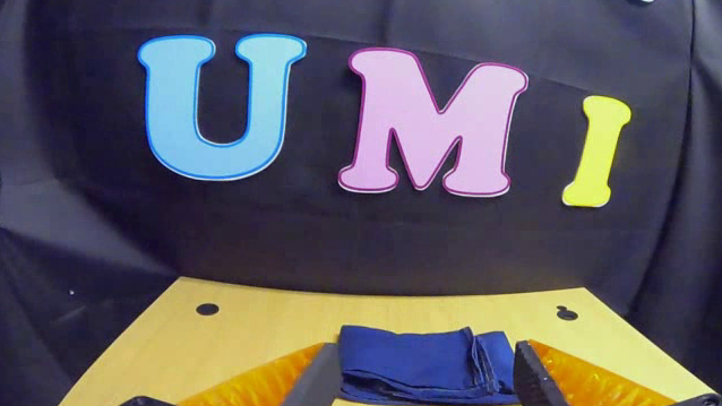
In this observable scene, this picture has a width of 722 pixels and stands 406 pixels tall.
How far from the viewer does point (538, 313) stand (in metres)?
0.793

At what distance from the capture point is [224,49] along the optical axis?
625mm

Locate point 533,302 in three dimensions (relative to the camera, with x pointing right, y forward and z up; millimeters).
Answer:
(448, 855, -312)

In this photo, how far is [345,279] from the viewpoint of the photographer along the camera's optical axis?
0.864m

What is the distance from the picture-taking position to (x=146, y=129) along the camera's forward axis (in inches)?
26.36

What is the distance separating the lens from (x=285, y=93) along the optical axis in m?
0.663

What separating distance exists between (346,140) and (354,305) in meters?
0.447

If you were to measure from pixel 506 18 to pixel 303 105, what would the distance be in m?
0.481

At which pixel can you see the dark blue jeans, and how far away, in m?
[423, 365], 0.600 m

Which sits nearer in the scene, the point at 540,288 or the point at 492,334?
the point at 492,334

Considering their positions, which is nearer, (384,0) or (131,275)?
(384,0)

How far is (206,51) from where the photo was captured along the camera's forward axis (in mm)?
622

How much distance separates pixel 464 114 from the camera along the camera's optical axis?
2.227 ft

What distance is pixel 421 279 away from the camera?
33.96 inches

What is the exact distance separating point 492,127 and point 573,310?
591 millimetres

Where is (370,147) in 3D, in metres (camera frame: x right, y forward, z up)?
(0.017, 0.702, 0.123)

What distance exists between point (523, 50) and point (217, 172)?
709 millimetres
